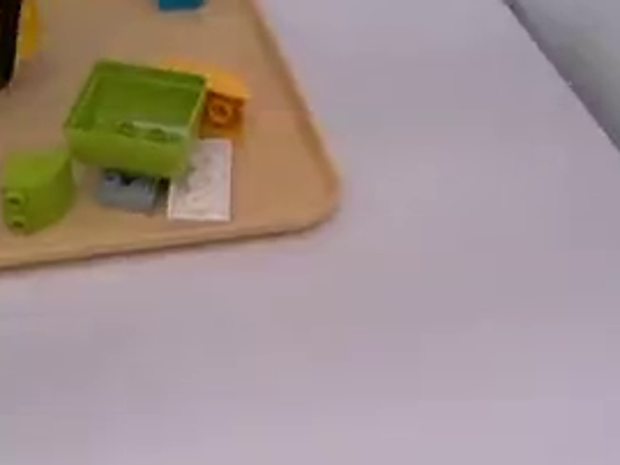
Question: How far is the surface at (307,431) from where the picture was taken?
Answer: The depth is 39.3 centimeters.

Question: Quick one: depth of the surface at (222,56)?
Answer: 59.1 centimeters or so.

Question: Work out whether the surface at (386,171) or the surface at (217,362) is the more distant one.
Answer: Looks like the surface at (386,171).

